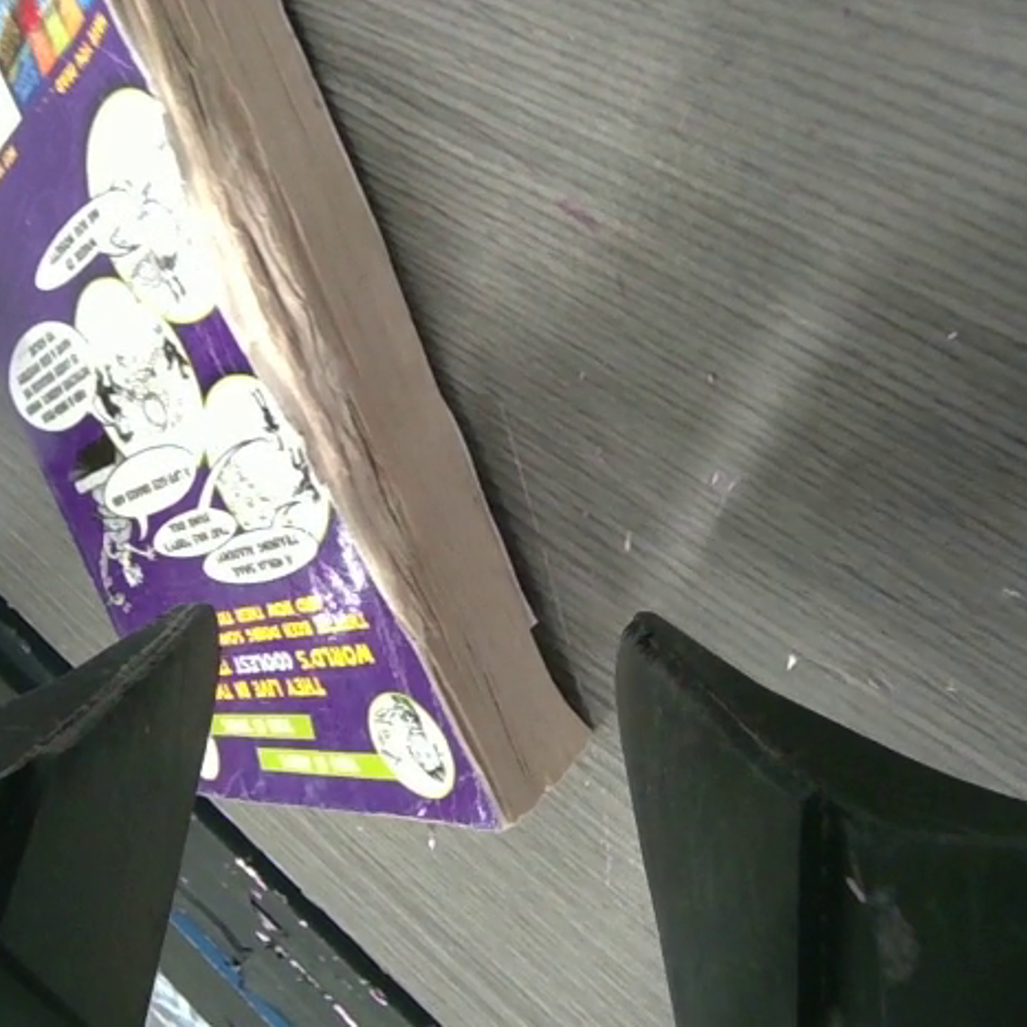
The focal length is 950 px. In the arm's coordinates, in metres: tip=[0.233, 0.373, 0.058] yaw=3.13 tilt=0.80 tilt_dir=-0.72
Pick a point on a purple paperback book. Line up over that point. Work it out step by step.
Purple paperback book: pixel (25, 124)
Going straight down, the gripper lands at: (559, 533)
Error right in the image ≈ -0.113 m
Error up in the image ≈ 0.073 m
Image right, in the arm's axes = (cos(yaw), sin(yaw)) = (cos(3.13), sin(3.13)) = (-1.000, 0.012)
Image up, in the arm's axes = (-sin(yaw), cos(yaw)) = (-0.012, -1.000)
Move = error right · image right + error up · image up = -0.113 · (-1.000, 0.012) + 0.073 · (-0.012, -1.000) = (0.112, -0.074) m
Goal = tip + move = (0.233, 0.373) + (0.112, -0.074) = (0.345, 0.299) m
Distance to move = √(0.112² + (-0.074)²) = 0.134 m
Lined up before moving (within 0.02 m)? 0.134 ≥ 0.02, so no
